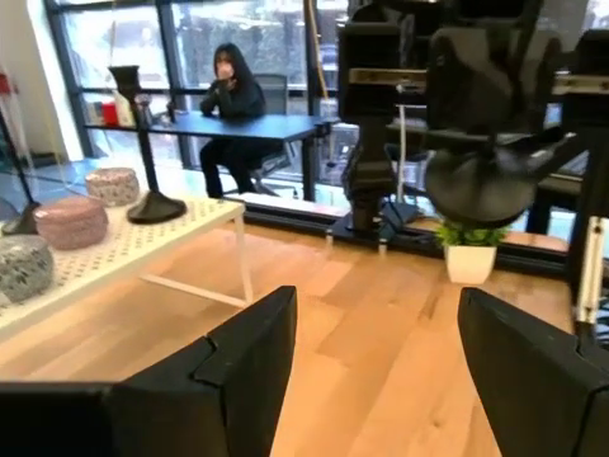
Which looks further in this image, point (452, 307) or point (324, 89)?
point (324, 89)

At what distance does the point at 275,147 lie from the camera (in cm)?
331.9

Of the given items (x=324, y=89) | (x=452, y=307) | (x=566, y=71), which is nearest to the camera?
(x=566, y=71)

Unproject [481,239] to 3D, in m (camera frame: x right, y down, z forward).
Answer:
(0.261, 0.016, 0.585)

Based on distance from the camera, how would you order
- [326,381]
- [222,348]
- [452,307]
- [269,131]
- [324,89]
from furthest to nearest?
1. [324,89]
2. [269,131]
3. [452,307]
4. [326,381]
5. [222,348]

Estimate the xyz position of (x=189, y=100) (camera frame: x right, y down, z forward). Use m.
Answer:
(-1.207, -1.352, 4.472)

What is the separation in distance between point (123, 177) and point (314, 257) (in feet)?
1.119

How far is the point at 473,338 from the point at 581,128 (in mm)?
236

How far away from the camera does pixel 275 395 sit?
0.087 meters

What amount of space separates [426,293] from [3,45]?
5582 millimetres

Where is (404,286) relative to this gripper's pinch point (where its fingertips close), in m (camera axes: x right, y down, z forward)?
(0.139, 0.071, 0.530)

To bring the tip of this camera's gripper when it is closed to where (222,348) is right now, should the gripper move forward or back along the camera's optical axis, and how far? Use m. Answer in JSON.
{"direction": "back", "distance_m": 0.037}

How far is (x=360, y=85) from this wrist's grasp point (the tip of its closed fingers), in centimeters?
19.9

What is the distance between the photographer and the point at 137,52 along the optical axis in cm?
452.6

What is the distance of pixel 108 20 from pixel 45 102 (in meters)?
1.177

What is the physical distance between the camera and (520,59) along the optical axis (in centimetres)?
22.7

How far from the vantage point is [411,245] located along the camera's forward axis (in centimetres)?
73.2

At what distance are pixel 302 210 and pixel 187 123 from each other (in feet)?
7.175

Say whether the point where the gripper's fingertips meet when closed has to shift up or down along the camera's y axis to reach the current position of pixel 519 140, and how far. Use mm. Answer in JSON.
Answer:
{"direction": "up", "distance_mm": 72}

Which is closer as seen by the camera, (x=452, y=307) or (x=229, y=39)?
(x=452, y=307)

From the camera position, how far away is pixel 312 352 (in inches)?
19.95

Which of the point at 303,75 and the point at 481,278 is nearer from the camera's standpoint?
the point at 481,278

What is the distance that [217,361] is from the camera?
66 millimetres

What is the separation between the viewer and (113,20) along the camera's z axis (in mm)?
4497

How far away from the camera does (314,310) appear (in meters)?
0.593

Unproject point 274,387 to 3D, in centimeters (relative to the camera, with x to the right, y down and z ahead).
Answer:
(-0.6, 3.3, 8.5)

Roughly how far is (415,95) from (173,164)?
4.827 meters
